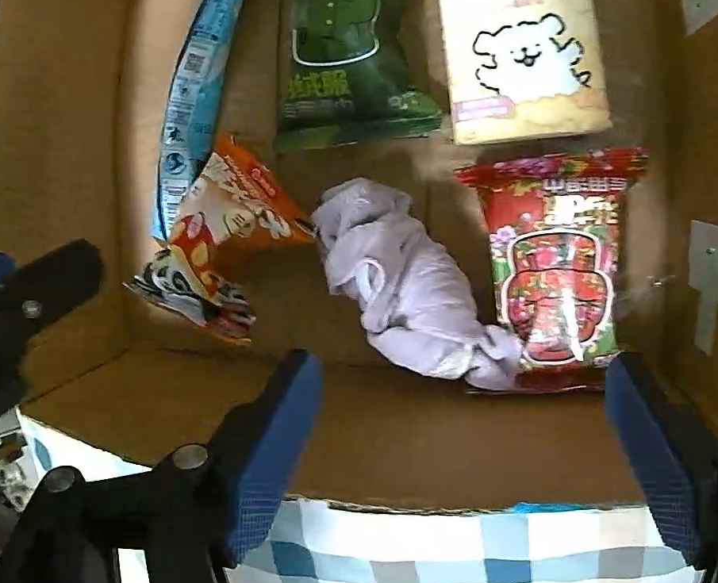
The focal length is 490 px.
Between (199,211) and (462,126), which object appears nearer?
(462,126)

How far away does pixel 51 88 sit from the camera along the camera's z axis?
0.221m

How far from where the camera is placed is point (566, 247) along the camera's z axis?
0.189 m

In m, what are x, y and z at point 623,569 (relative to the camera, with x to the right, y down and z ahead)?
(0.158, 0.190, 0.248)

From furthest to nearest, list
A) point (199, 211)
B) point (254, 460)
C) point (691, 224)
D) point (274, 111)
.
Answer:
1. point (274, 111)
2. point (199, 211)
3. point (691, 224)
4. point (254, 460)

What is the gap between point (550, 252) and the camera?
0.192 metres

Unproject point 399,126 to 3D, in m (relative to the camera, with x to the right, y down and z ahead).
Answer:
(0.016, -0.071, 0.203)

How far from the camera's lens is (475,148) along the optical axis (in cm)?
21.9

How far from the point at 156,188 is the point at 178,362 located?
10.2 cm

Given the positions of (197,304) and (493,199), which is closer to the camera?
(493,199)

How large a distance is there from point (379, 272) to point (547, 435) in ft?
0.298

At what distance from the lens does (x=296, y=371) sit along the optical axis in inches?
4.26

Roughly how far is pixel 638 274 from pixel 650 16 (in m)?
0.131

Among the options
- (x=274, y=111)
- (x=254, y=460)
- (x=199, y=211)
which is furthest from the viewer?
(x=274, y=111)

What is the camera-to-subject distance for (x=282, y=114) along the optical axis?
0.217 meters

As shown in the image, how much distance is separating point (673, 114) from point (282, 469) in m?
0.215

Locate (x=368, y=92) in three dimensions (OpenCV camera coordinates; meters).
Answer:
(0.002, -0.083, 0.195)

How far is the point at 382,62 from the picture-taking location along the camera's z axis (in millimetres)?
188

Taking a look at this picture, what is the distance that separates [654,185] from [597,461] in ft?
0.439

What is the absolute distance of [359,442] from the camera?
189mm

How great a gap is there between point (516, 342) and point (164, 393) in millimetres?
175

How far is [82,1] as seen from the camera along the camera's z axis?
22.2 cm

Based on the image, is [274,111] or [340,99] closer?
[340,99]
